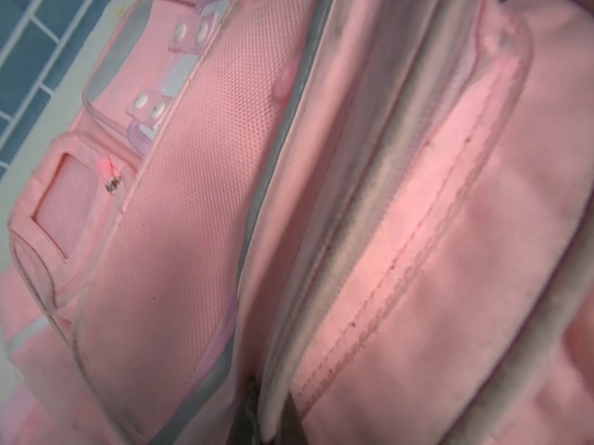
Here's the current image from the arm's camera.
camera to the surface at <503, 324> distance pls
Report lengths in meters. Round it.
0.07 meters
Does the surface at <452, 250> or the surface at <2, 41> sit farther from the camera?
The surface at <2, 41>
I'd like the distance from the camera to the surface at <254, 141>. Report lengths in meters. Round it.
0.10 meters
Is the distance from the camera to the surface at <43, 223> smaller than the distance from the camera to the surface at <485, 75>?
No
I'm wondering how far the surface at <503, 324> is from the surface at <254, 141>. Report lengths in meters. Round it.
0.09 meters
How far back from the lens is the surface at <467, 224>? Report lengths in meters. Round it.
0.08 meters
